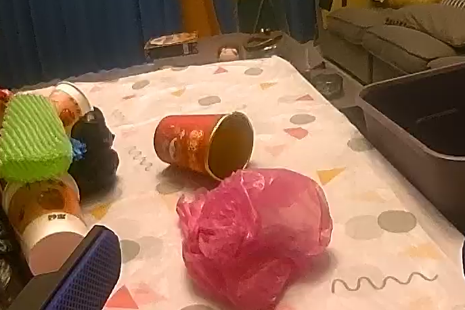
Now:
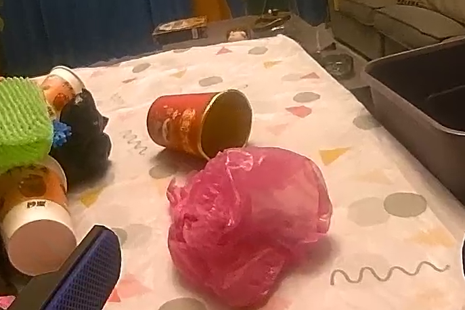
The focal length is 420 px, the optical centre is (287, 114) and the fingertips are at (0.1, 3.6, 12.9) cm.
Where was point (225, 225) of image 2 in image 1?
[243, 239]
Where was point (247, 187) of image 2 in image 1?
[258, 204]
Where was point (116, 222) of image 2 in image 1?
[126, 234]
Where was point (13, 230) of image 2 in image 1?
[35, 241]
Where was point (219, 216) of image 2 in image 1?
[239, 231]
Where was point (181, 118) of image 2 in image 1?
[189, 138]
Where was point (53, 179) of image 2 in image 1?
[70, 193]
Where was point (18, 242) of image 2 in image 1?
[39, 253]
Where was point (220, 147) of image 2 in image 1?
[232, 168]
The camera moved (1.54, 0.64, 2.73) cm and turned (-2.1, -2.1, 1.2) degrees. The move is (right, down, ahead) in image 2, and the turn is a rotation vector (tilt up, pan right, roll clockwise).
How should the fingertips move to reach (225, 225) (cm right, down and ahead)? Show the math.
Match in image 1: (243, 239)
Lens distortion: small
With the camera's turn undone = (243, 239) rotated by (2.1, 2.1, -1.2) degrees = (261, 223)
Disparity in x = 261 - 225 = 36 px
Pixels from centre = 261 - 287 = -26 px
Depth = (focal length * move right - pixels from centre * move ahead) / disparity = (420 * 1.54 - (-26) * 2.73) / 36 = (646.8 - (-70.98)) / 36 = 717.78 / 36 = 19.9 cm
Right of the camera ~ -3.0 cm
Down from the camera ~ 5.5 cm
Offset = (right, down, depth) - fingertips = (-3.0, 5.5, 19.9) - (0.1, 3.6, 12.9) = (-3.1, 1.9, 7.0) cm
Between the fingers? no
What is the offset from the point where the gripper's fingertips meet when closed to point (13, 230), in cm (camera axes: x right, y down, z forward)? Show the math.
Match in image 1: (35, 241)
Lens distortion: too large to triangulate
Depth by eye ~ 22.0 cm
Right of the camera ~ -17.6 cm
Down from the camera ~ 7.4 cm
Offset = (right, down, depth) - fingertips = (-17.6, 7.4, 22.0) - (0.1, 3.6, 12.9) = (-17.7, 3.8, 9.1) cm
Between the fingers? no
